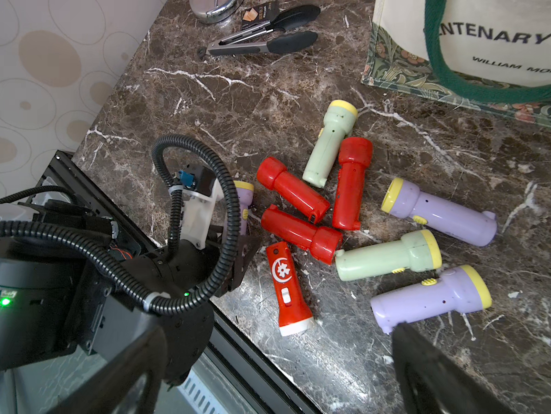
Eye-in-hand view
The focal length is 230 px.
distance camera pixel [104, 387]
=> That's 6.5 centimeters.
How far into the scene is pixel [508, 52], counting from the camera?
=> About 19.6 centimeters from the camera.
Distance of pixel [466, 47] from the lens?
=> It's 21.5 centimeters away.
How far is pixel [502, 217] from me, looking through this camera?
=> Looks like 28.7 centimeters.
